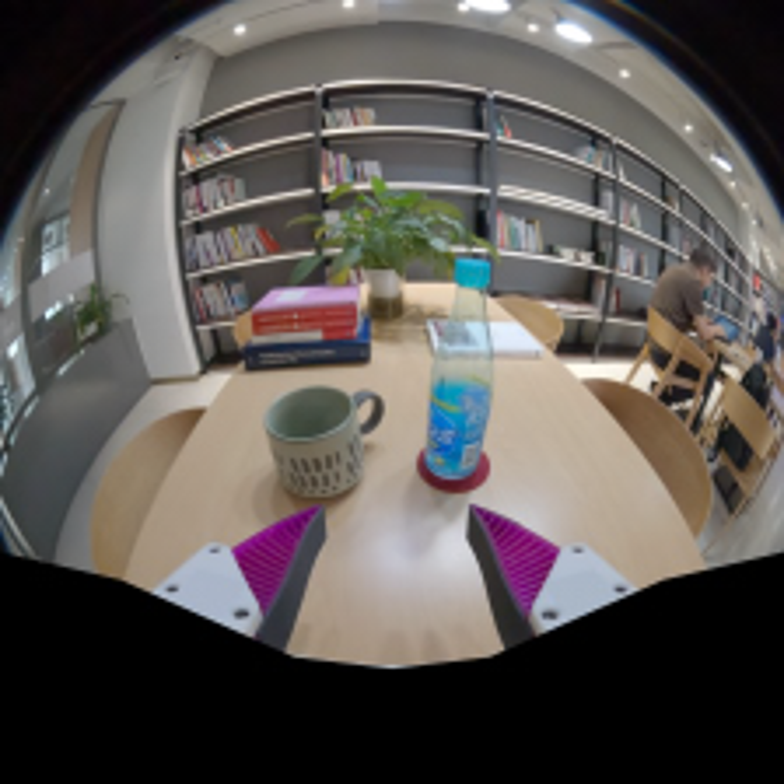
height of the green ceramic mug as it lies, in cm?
I'd say 9.1 cm.
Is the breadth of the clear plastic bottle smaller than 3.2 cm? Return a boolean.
False
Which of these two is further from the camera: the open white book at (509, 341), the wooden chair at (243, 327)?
The wooden chair is the more distant one.
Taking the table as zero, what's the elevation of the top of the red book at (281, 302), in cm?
Its top is 12.1 cm up.
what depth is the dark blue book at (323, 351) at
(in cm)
That's 55.4 cm.
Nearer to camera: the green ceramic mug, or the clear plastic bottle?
The clear plastic bottle is closer to the camera.
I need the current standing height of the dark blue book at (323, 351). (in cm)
Its top is 4.3 cm up.
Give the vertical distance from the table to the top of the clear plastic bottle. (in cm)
Its top is 22.4 cm up.
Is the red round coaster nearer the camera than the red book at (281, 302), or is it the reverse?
The red round coaster, I think.
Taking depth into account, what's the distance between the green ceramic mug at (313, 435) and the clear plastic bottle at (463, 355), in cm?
My estimate is 20.7 cm.
